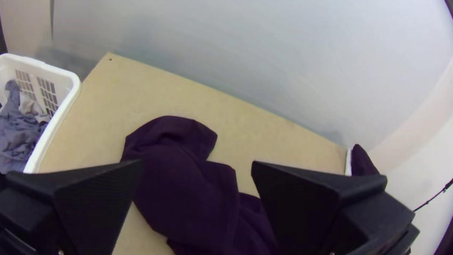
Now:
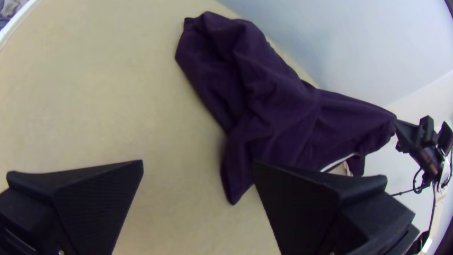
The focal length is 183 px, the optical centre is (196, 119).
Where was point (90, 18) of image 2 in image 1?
[112, 146]
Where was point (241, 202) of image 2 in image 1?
out of view
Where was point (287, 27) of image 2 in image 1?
[295, 93]
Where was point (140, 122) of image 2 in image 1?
hidden
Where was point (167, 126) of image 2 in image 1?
hidden
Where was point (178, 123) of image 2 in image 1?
hidden
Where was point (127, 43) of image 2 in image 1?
hidden
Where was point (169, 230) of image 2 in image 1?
out of view
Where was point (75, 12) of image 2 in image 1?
[97, 139]
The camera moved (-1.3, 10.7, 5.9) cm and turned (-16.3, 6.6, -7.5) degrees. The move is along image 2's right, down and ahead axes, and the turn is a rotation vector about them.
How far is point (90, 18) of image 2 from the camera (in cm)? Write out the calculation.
Match in image 1: (112, 146)
Lens distortion: too large to triangulate
Depth ≈ 22.9 cm
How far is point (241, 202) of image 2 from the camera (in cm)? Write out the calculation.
Match in image 1: out of view, so can't triangulate
Depth ≈ 27.1 cm
